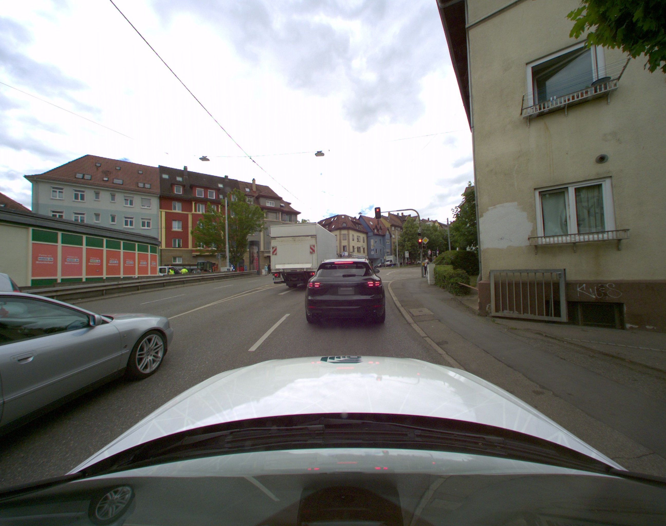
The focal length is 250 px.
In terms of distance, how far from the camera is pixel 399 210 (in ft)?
70.1

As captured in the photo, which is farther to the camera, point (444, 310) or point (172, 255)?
point (172, 255)

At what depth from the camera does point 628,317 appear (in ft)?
15.9

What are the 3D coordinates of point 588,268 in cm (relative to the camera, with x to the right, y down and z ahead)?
(528, 15, 525)

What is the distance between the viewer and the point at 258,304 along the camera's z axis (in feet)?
29.7

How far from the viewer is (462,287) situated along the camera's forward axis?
28.1 ft

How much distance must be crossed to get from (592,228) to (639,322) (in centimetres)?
197

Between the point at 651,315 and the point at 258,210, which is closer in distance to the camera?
the point at 651,315

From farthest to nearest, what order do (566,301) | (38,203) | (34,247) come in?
(38,203)
(34,247)
(566,301)

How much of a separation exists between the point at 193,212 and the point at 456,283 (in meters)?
48.6

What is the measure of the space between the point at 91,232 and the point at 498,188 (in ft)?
62.1

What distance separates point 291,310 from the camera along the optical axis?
7.91 meters

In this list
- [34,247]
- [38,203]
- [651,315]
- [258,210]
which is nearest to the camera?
[651,315]

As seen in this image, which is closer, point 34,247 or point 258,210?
point 34,247

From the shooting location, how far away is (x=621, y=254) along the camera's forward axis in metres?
4.97

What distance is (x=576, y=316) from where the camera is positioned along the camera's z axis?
5.44 metres

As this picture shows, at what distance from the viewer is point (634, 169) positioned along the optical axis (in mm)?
4896

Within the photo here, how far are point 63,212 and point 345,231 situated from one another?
176 feet

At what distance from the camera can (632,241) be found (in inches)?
192

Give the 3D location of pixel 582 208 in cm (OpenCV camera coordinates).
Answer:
(531, -114, 542)

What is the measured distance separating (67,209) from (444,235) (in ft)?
276

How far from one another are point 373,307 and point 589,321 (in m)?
4.56

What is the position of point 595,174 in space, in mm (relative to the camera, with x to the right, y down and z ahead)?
(5382, -1802, 5206)
